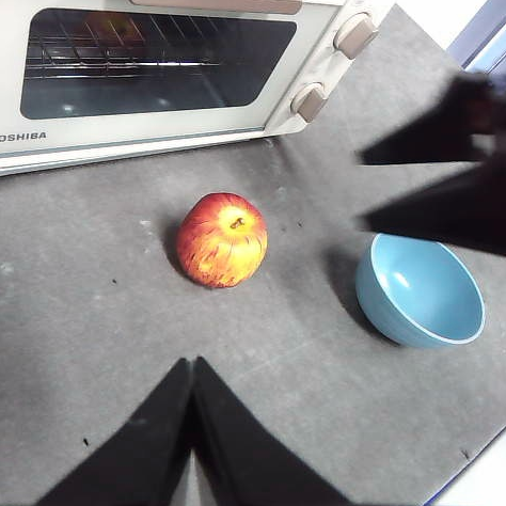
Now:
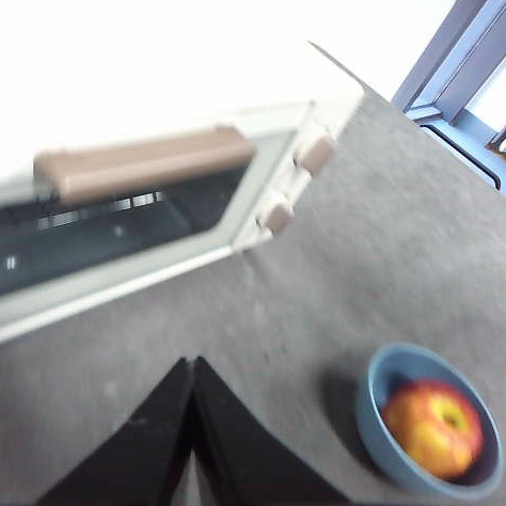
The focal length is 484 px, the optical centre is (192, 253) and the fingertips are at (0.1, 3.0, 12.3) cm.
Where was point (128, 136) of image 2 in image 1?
out of view
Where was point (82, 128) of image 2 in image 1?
out of view
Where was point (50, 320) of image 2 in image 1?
[98, 158]
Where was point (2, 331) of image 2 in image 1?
[59, 154]
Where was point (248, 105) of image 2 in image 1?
out of view
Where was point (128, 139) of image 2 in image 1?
out of view
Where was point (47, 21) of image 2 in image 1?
out of view
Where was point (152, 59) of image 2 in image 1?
out of view
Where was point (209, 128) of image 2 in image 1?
out of view
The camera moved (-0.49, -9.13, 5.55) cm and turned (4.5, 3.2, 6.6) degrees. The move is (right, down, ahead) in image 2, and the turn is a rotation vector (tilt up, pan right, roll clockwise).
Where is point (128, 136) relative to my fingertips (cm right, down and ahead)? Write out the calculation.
Same point in image 1: out of view, so can't triangulate
Depth by eye ≈ 26.2 cm
Right of the camera = (x − centre x) × depth / focal length = (128 − 192) × 26.2 / 484 = -3.5 cm
Down from the camera = (y − centre y) × depth / focal length = (136 − 253) × 26.2 / 484 = -6.3 cm
From the fingertips = (right, down, depth) − fingertips = (-3.5, -6.3, 26.2) − (0.1, 3.0, 12.3) = (-3.6, -9.3, 13.9) cm
Between the fingers? no
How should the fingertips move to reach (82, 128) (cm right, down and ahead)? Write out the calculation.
Same point in image 1: out of view, so can't triangulate
Depth by eye ≈ 24.0 cm
Right of the camera = (x − centre x) × depth / focal length = (82 − 192) × 24.0 / 484 = -5.5 cm
Down from the camera = (y − centre y) × depth / focal length = (128 − 253) × 24.0 / 484 = -6.2 cm
From the fingertips = (right, down, depth) − fingertips = (-5.5, -6.2, 24.0) − (0.1, 3.0, 12.3) = (-5.6, -9.2, 11.7) cm
Between the fingers? no
